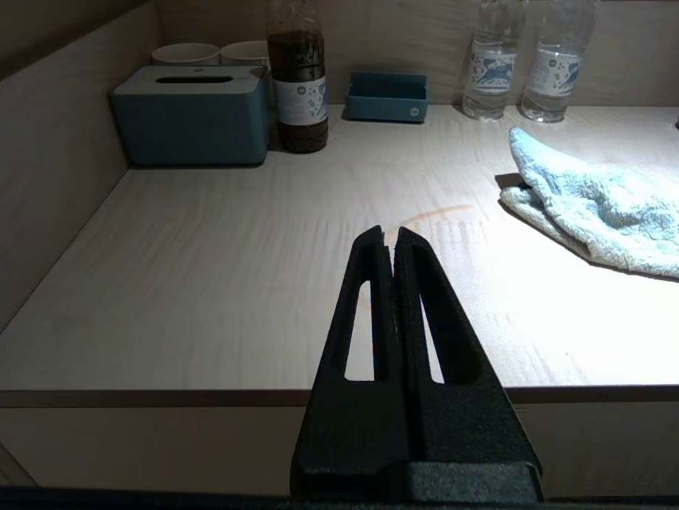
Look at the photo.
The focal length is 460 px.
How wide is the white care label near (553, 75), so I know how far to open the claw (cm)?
6.0
